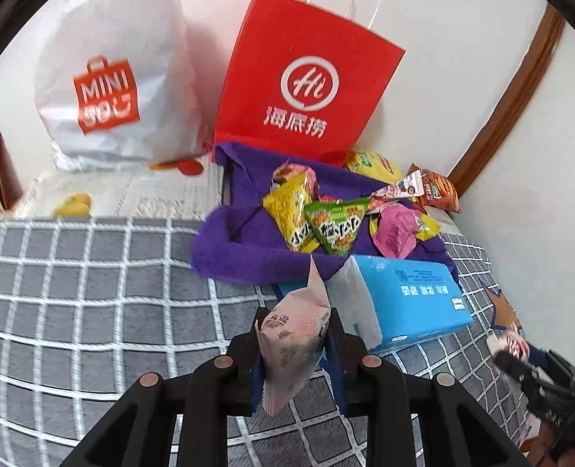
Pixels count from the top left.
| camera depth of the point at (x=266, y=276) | 21.8 cm |
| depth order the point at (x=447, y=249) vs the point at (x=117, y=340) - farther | the point at (x=447, y=249) |
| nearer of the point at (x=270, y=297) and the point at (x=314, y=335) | the point at (x=314, y=335) |
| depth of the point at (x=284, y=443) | 13.1 cm |
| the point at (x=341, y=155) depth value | 39.9 cm |
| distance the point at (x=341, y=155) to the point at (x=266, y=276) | 27.3 cm |
